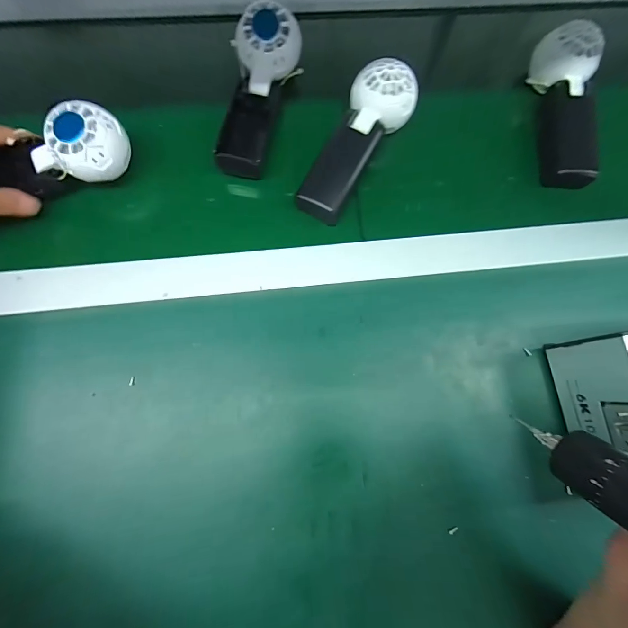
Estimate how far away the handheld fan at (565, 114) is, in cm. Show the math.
Opposite edges: (568, 21), (561, 189)
Actual size ~ 18.1 cm
Apparent size = sqrt((568 - 561)**2 + (189 - 21)**2) = 168 px
Focal length ~ 330 px
Depth = focal length * actual size / apparent size = 330 * 18.1 / 168 = 35.6 cm
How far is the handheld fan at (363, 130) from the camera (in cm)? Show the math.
Opposite edges: (401, 60), (319, 220)
Actual size ~ 17.4 cm
Apparent size = sqrt((401 - 319)**2 + (220 - 60)**2) = 180 px
Depth = focal length * actual size / apparent size = 330 * 17.4 / 180 = 31.9 cm
